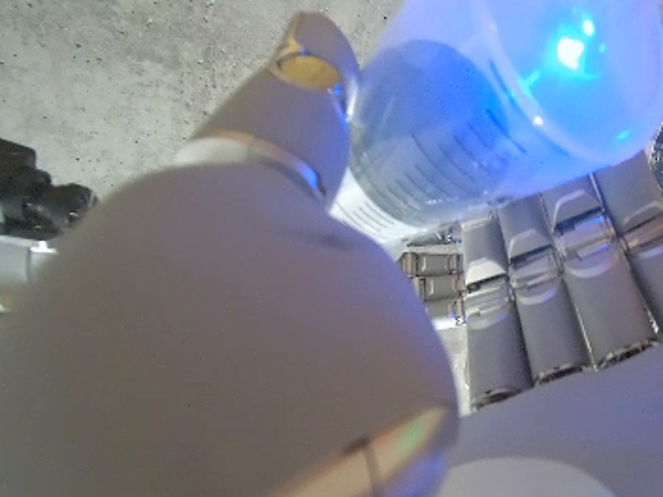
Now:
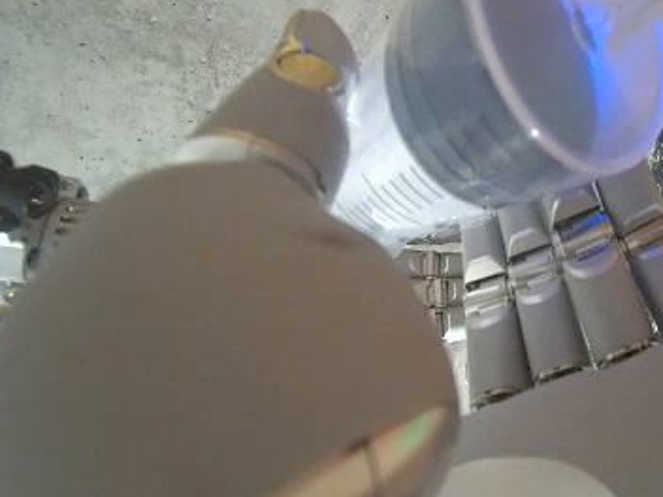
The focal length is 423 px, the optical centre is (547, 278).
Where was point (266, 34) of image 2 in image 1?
[264, 36]
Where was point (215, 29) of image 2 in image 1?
[212, 30]
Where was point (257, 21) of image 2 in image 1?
[254, 22]
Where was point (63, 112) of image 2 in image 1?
[59, 113]
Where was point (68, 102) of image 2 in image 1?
[64, 104]
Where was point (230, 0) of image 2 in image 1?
[227, 1]
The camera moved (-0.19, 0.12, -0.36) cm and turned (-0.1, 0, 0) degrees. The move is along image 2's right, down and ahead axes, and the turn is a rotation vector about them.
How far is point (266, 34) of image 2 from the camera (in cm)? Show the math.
Same point in image 1: (264, 36)
Lens distortion: small, but non-square pixels can throw off triangulation
Depth by eye ~ 62.2 cm
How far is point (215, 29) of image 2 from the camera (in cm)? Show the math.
Same point in image 1: (212, 30)
Lens distortion: small, but non-square pixels can throw off triangulation
Depth by eye ~ 58.6 cm
